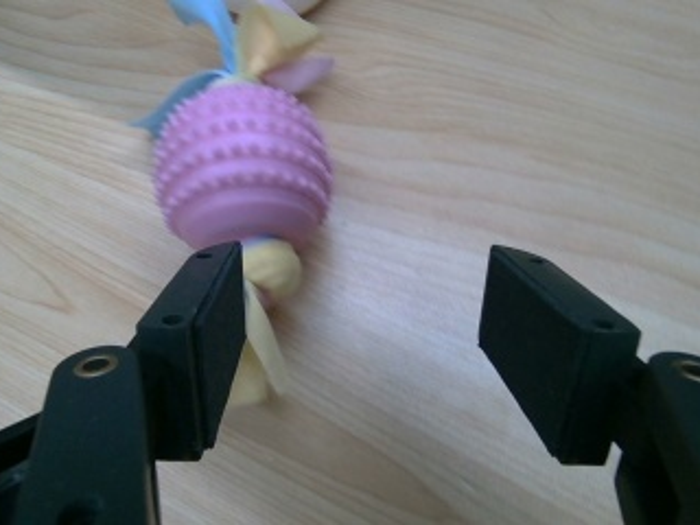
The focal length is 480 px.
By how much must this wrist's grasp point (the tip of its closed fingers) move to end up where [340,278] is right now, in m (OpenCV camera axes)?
(-0.007, -0.001, 0.058)

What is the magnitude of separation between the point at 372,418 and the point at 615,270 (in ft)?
0.34

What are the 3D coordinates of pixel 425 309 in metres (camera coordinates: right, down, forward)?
(0.026, 0.016, 0.167)

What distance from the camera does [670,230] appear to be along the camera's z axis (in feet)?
0.60

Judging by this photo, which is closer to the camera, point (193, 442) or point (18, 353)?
point (193, 442)

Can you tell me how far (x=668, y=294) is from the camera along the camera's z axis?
0.563 feet

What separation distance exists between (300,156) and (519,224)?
92 mm

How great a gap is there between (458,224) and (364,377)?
2.70 inches

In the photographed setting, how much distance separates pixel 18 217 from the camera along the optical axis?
0.581 ft

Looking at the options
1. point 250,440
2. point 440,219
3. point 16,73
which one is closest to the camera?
point 250,440

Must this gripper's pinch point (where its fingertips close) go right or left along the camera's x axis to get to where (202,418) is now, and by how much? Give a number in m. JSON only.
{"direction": "left", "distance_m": 0.026}

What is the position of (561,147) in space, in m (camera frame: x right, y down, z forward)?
(0.087, -0.047, 0.200)

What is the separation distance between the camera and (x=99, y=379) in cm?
6.3

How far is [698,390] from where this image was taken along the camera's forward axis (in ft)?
0.22

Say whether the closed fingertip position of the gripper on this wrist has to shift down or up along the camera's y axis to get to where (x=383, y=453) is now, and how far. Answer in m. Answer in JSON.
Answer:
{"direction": "down", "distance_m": 0.052}

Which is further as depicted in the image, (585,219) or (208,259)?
(585,219)

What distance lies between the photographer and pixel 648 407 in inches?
2.72

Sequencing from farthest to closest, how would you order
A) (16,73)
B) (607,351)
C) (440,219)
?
(16,73) → (440,219) → (607,351)

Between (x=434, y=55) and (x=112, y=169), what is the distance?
0.15 metres

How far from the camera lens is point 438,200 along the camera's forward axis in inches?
7.35

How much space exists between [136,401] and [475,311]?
0.13 metres

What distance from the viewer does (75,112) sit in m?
0.20

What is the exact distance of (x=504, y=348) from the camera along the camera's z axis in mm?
98

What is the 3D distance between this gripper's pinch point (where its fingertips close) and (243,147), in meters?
0.05

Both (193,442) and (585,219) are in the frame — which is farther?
(585,219)

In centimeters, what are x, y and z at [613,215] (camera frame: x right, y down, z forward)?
(10.0, -1.8, 18.6)

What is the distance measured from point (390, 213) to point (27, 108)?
6.57 inches
